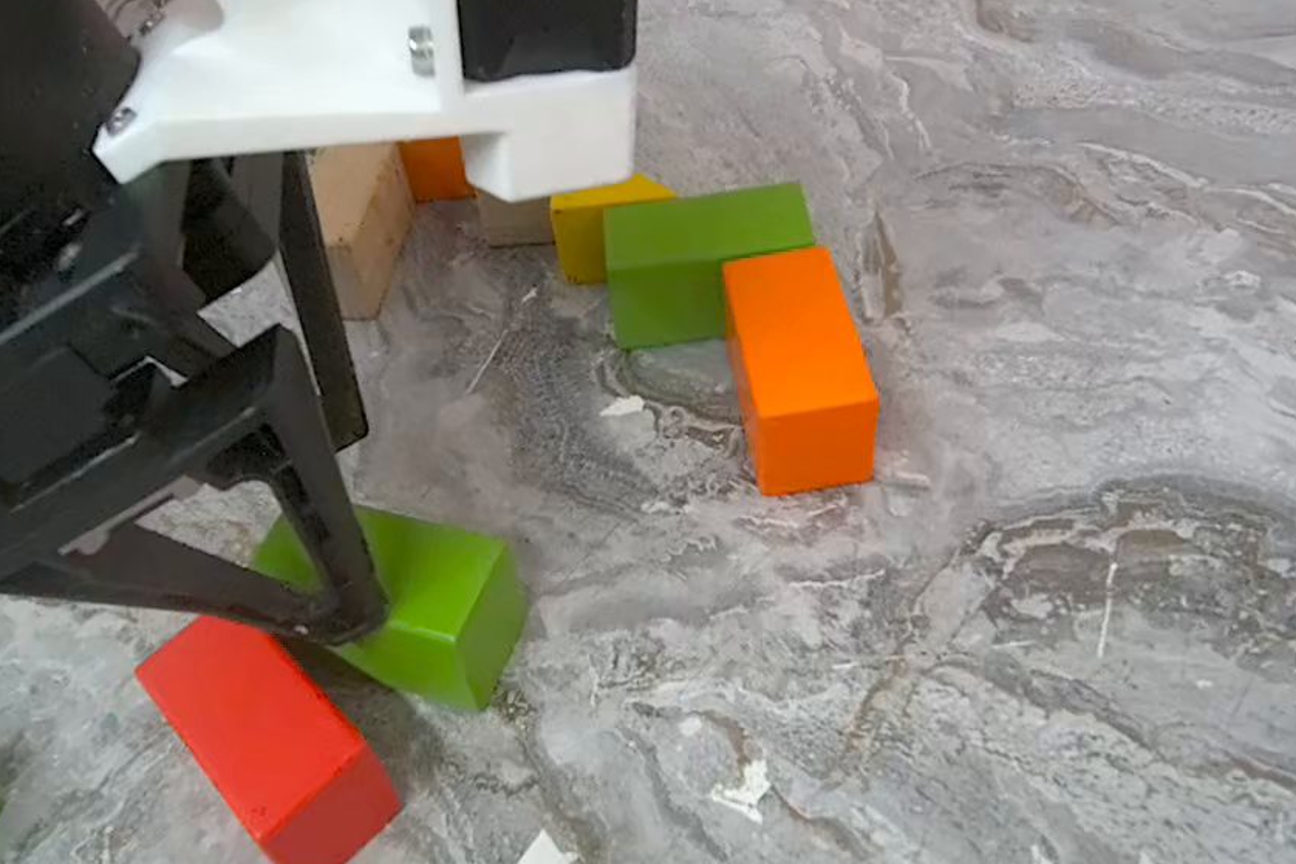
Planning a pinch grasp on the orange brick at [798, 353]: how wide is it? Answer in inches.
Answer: 1.3 inches.
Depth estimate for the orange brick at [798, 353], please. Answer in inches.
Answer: 10.5 inches.
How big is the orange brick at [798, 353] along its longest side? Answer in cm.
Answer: 6.4 centimeters.
